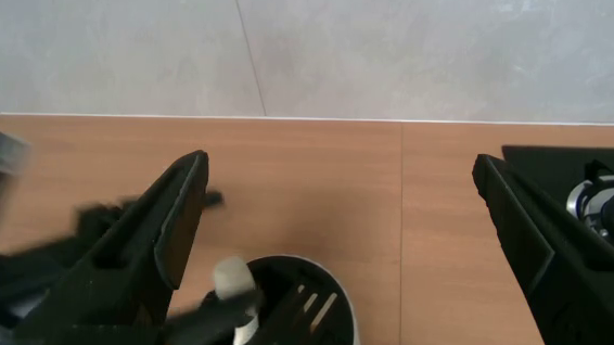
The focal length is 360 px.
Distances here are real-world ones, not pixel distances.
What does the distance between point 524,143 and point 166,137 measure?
78.3 centimetres

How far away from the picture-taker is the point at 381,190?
66.7 cm

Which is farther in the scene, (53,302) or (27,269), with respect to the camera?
(27,269)

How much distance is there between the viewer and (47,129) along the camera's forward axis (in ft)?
3.182

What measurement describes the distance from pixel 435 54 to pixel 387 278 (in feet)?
1.329

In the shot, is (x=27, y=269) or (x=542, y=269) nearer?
(x=542, y=269)

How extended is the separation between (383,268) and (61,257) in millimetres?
449

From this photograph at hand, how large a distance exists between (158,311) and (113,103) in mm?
961

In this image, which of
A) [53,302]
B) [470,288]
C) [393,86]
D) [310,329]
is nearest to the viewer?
[53,302]

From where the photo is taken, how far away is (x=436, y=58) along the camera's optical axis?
0.640 m

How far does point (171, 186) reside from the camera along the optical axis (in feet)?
0.329

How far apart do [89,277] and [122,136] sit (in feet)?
3.048

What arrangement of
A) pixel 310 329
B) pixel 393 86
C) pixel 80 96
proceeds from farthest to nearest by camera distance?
pixel 80 96 → pixel 393 86 → pixel 310 329

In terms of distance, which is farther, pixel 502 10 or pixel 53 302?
pixel 502 10

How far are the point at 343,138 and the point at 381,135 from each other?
0.081m

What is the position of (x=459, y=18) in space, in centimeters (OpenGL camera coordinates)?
(25.7, 25.8, -58.5)

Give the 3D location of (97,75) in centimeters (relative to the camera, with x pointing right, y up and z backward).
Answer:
(-49.8, 23.0, -84.7)

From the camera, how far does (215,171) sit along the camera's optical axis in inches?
30.04

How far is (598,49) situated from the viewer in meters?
0.569

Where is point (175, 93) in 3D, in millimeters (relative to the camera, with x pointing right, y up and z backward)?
(-310, 184, -838)

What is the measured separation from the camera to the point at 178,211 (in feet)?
0.307

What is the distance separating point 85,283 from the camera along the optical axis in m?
0.069

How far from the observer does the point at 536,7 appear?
1.792 feet
